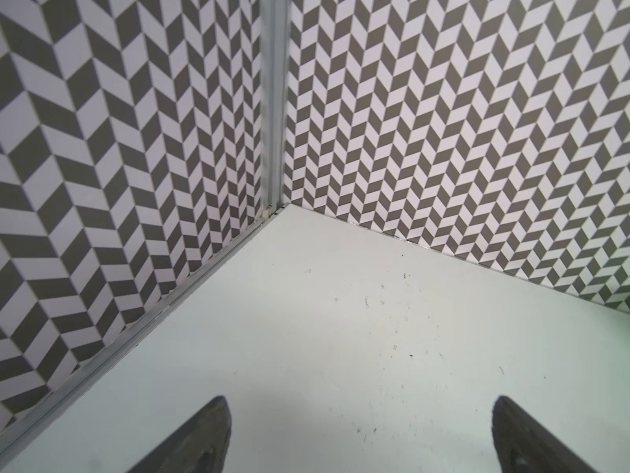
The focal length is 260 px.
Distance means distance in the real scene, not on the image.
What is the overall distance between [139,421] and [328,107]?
465 millimetres

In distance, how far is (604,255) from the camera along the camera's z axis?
398 millimetres

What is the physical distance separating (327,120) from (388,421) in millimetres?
445

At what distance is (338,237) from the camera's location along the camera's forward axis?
1.538 ft

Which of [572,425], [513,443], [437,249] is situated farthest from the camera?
[437,249]

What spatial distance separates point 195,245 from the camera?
0.410m

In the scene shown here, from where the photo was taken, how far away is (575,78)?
1.107 feet

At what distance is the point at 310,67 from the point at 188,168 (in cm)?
26.1

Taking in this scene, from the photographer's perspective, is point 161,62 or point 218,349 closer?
point 218,349

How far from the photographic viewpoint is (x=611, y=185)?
361mm

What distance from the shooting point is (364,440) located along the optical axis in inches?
8.42

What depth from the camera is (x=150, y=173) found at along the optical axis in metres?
0.316

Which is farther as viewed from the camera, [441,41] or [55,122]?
[441,41]

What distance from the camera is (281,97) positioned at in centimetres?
47.9

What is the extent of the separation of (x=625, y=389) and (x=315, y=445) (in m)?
0.408

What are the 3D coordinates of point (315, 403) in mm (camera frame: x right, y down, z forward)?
(2, 146, 238)

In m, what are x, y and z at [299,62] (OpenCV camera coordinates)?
(-0.018, -0.266, 0.469)

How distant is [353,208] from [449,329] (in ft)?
0.956

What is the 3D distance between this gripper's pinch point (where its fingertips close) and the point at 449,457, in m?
0.199

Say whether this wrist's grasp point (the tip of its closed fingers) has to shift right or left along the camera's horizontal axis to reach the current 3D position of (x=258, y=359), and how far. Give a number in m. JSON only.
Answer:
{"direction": "left", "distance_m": 0.069}

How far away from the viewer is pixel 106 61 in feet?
0.838

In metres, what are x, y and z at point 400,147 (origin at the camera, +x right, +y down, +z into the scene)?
(0.156, -0.146, 0.464)

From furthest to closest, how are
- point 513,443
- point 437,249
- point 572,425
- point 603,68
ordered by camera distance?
point 437,249, point 603,68, point 572,425, point 513,443

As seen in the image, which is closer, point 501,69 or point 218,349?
point 218,349

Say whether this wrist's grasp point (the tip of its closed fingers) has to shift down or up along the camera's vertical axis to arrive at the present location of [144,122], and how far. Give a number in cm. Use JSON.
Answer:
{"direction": "up", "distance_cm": 15.9}

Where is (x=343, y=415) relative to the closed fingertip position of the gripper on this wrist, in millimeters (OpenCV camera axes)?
(12, 95, 142)

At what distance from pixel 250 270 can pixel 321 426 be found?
0.209 meters
